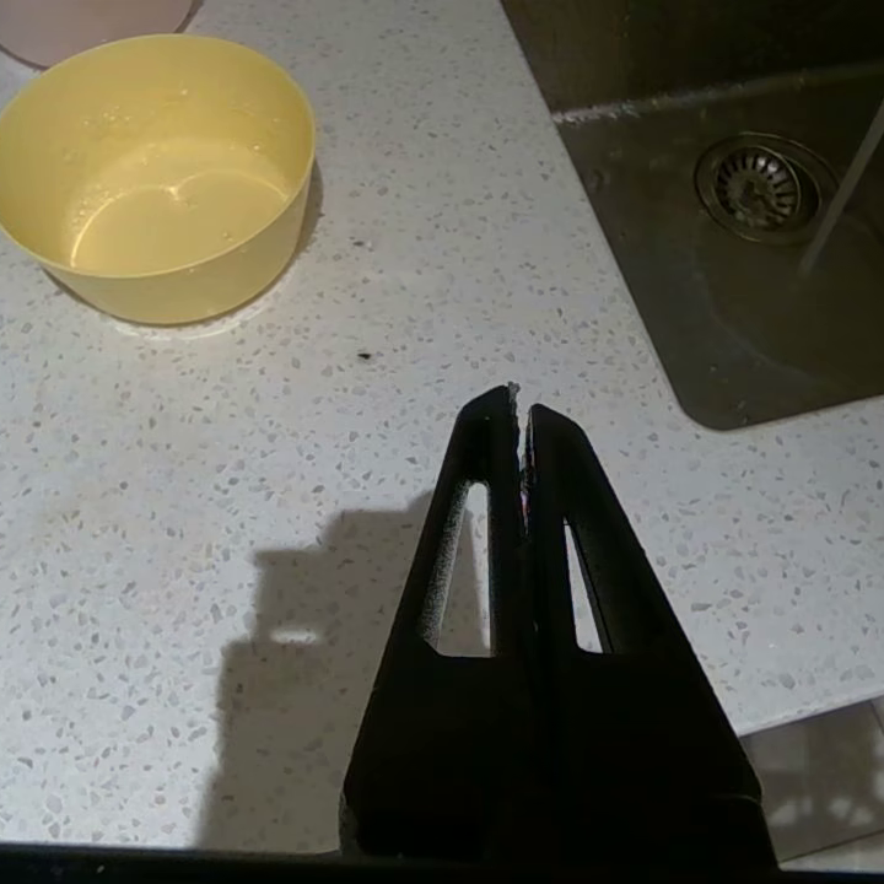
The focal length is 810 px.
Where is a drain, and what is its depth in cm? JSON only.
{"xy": [763, 182], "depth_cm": 63.7}
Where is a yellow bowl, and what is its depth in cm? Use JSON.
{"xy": [146, 161], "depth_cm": 36.1}
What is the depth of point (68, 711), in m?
0.263
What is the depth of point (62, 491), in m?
0.300
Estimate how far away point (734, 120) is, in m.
0.668
